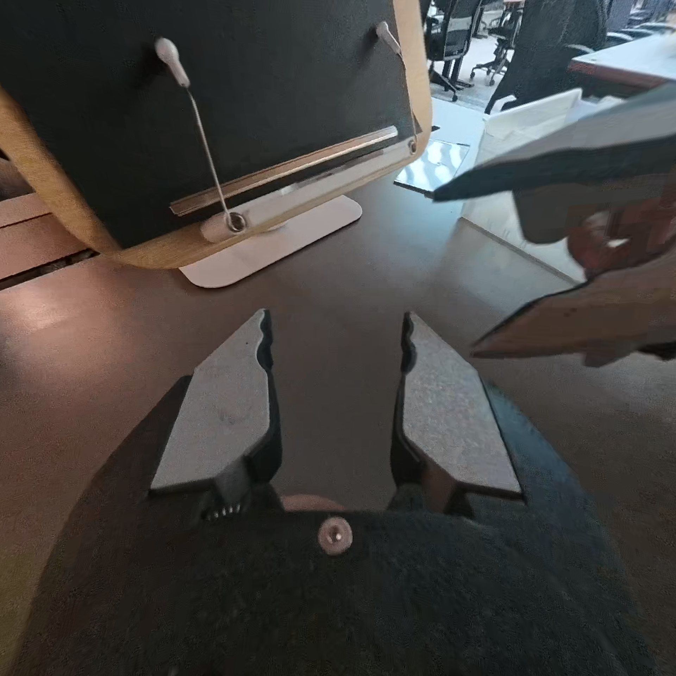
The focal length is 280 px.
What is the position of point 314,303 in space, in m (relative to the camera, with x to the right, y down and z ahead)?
(-0.022, -0.032, 0.266)

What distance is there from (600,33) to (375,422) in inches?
87.34

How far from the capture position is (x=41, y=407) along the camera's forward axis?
197mm

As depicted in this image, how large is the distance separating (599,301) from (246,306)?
239 mm

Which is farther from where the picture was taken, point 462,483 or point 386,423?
point 386,423

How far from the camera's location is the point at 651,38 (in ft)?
4.956

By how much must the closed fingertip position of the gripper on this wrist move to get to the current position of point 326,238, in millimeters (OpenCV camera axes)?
(-13, -100, 174)

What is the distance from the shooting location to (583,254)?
15.7cm

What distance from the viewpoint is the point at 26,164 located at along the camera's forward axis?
133mm

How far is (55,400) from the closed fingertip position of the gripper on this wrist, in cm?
21.2

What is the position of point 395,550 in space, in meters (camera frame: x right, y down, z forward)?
(0.010, 0.036, 0.048)

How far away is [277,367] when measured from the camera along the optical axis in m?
0.223

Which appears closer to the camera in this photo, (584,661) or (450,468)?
(584,661)

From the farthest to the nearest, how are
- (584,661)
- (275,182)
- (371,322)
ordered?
(371,322)
(275,182)
(584,661)

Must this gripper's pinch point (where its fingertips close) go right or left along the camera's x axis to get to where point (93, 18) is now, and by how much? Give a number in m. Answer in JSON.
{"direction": "left", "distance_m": 0.117}

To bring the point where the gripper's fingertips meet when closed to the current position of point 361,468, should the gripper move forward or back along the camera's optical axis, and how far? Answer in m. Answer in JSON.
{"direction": "forward", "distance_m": 0.030}

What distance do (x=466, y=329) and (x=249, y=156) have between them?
218 mm

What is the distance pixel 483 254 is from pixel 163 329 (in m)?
0.335

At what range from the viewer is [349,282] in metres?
0.285

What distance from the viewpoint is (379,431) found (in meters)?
0.197

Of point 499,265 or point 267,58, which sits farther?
point 499,265

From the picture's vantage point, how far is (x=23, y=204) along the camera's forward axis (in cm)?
33.9

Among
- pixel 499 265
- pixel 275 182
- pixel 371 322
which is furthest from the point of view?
pixel 499 265

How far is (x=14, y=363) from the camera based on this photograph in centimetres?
21.5

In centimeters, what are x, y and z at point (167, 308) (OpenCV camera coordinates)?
(-15.3, -2.7, 25.5)

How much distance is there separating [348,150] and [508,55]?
5.203m

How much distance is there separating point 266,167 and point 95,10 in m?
0.098
